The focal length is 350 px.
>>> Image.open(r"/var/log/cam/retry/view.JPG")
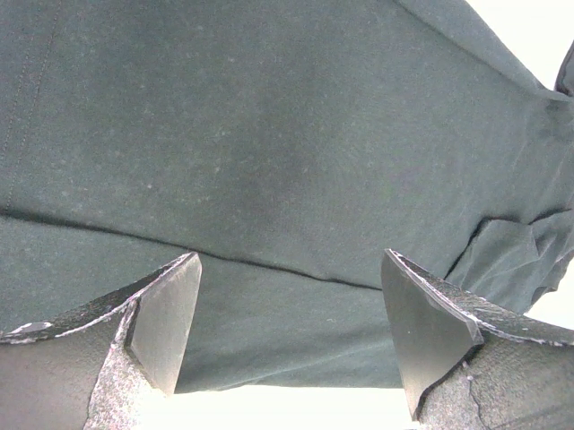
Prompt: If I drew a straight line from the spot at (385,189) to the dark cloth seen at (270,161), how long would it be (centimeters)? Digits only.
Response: 11.5

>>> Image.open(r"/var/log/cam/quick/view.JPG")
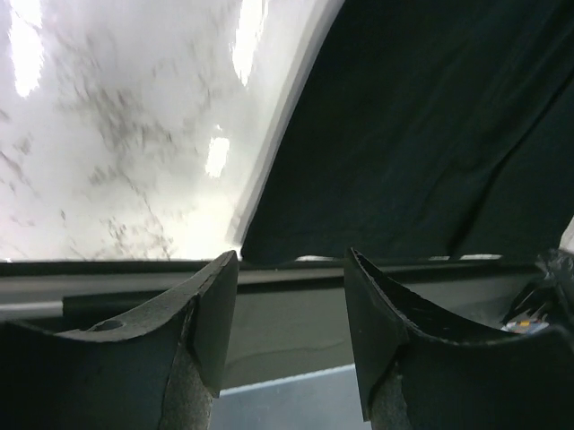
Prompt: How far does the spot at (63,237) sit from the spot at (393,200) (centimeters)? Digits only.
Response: 18.3

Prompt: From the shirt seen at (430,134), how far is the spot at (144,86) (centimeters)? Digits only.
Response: 15.1

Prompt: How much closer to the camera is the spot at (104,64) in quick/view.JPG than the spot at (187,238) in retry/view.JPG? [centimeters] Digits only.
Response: 11.8

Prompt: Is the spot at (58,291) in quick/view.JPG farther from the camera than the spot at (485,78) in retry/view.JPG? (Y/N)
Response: N

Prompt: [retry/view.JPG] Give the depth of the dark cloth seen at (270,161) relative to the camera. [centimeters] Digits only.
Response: 24.7

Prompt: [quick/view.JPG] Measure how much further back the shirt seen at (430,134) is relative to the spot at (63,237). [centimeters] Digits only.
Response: 4.0

